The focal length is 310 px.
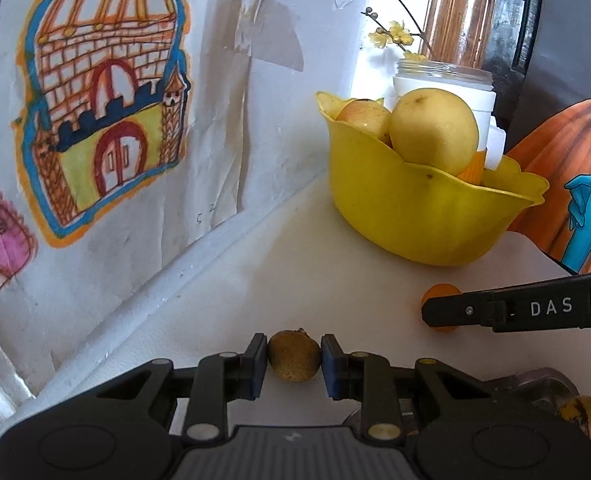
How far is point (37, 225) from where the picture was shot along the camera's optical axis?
0.261ft

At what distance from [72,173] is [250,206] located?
157mm

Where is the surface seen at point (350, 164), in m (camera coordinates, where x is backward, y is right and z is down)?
(-0.216, 0.039, -0.055)

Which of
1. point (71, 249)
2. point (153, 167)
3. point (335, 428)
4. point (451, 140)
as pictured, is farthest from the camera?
point (451, 140)

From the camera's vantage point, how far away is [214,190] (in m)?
0.18

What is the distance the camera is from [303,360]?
136 mm

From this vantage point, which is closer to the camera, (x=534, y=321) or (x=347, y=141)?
(x=534, y=321)

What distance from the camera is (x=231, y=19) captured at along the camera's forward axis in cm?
12.9

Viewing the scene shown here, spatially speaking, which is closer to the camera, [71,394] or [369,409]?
[369,409]

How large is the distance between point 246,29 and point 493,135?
0.783ft

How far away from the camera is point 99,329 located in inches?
5.09

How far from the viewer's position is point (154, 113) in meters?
0.12

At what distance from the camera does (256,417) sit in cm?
13.2

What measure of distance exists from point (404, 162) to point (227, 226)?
0.13 metres

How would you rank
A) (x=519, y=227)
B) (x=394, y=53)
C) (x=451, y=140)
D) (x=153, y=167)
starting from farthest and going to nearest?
(x=519, y=227)
(x=394, y=53)
(x=451, y=140)
(x=153, y=167)

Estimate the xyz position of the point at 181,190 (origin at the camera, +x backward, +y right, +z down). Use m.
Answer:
(-0.154, -0.059, -0.027)

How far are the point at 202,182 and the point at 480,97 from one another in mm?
195

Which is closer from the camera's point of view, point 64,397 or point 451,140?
point 64,397

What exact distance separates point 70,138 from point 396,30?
0.900 ft

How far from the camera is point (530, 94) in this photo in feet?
1.27

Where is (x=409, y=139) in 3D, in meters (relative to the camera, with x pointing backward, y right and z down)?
(-0.159, 0.063, -0.057)

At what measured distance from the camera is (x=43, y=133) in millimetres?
72

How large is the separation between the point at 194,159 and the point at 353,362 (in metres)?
0.12
